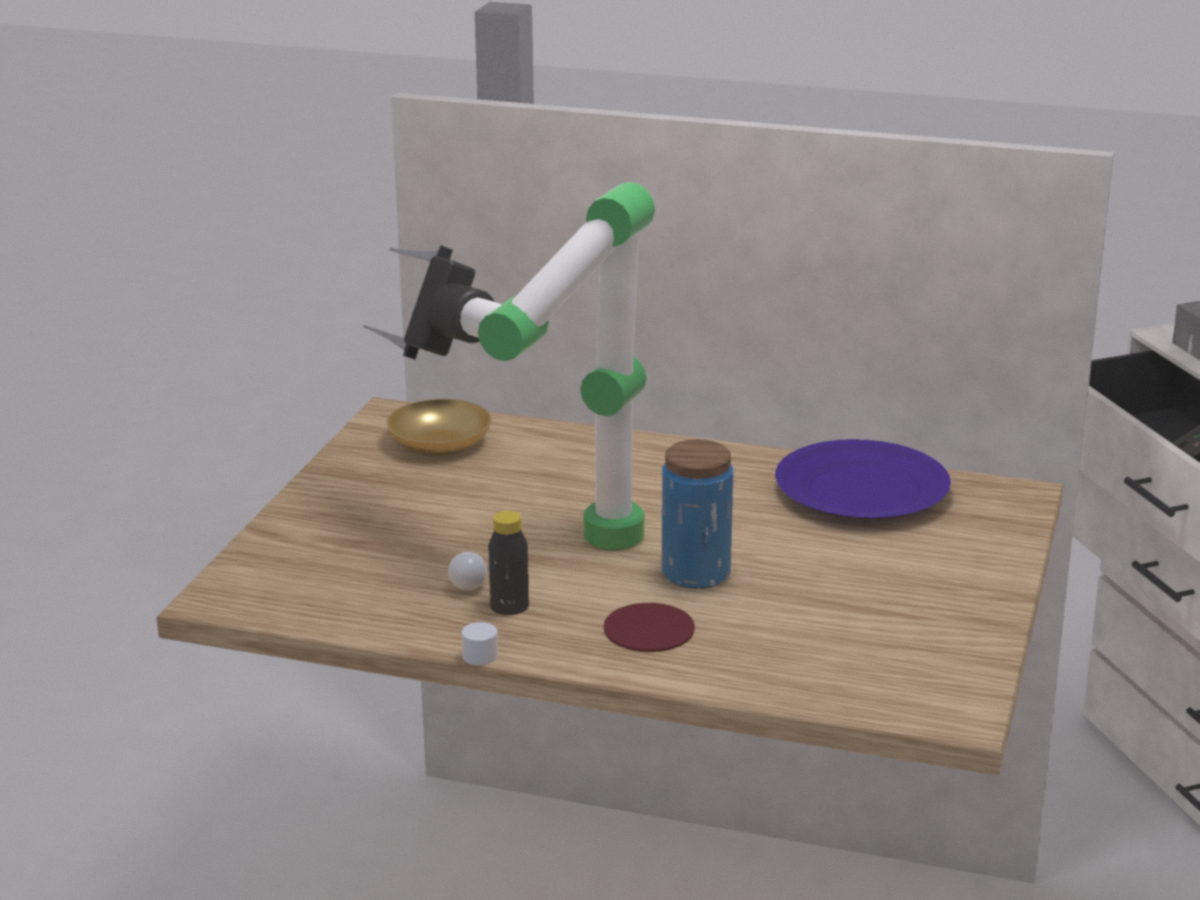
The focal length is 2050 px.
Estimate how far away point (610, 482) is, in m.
2.342
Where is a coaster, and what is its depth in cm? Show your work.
Location: (649, 627)
Edge pixels: (603, 627), (694, 627)
Size in the image = 694 − 603 = 91 px
True size ≈ 9.8 cm
Depth = focal length × true size ÷ size in the image = 2050 × 9.8 ÷ 91 = 220.8 cm
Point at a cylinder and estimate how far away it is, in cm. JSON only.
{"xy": [479, 643], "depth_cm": 213.2}
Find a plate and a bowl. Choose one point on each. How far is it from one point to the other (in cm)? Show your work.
Plate: at (862, 478), depth ≈ 252.2 cm
Bowl: at (439, 425), depth ≈ 266.0 cm
Difference in the image plane ≈ 53.5 cm
Depth difference = 266.0 − 252.2 = 13.8 cm
Straight-line distance = √(difference in the image plane² + depth difference²) = √(53.5² + 13.8²) = 55.3 cm
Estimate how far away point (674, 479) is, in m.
2.233
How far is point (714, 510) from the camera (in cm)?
224.1
